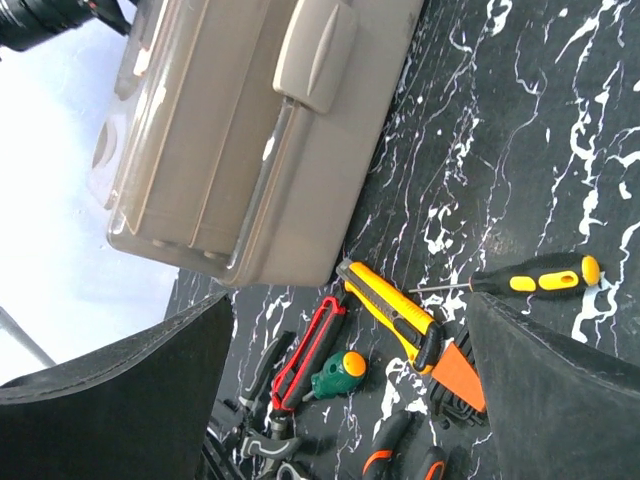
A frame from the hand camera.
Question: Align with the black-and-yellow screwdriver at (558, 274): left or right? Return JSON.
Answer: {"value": "right"}

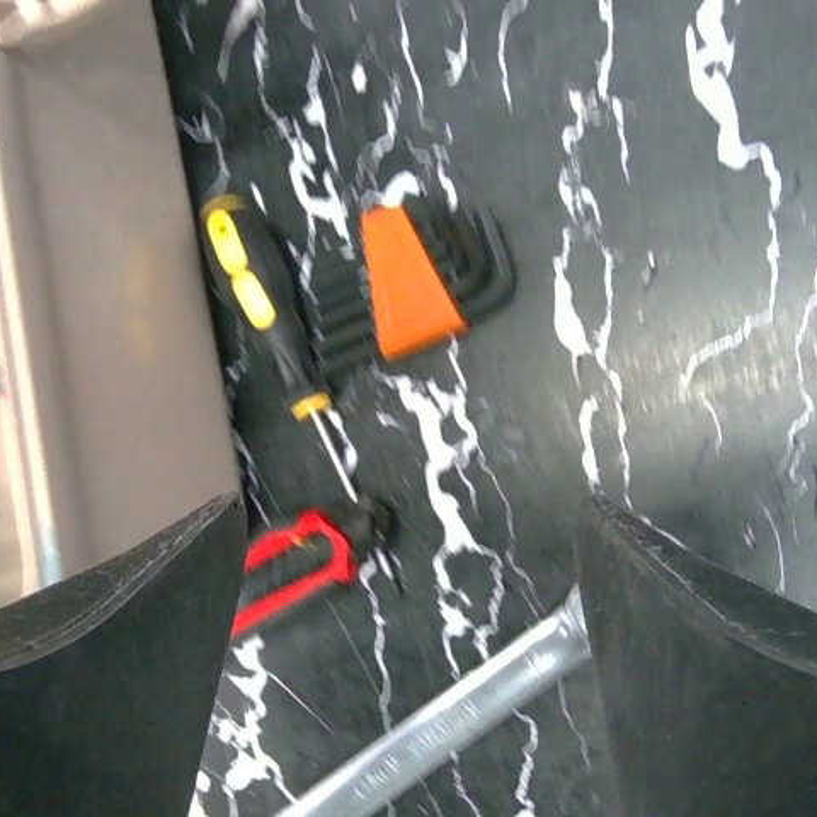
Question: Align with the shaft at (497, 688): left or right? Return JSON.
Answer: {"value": "right"}

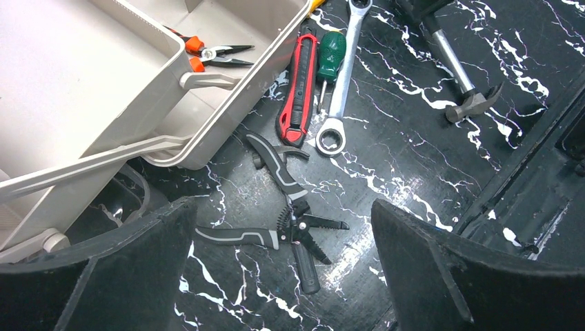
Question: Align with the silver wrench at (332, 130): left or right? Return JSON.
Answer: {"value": "right"}

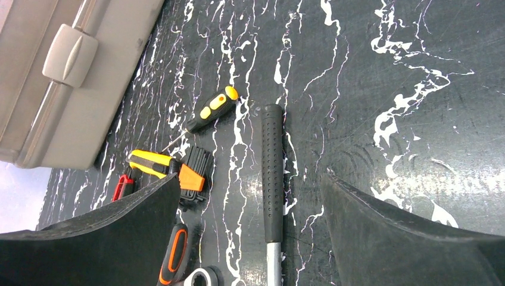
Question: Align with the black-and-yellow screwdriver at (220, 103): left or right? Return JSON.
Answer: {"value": "left"}

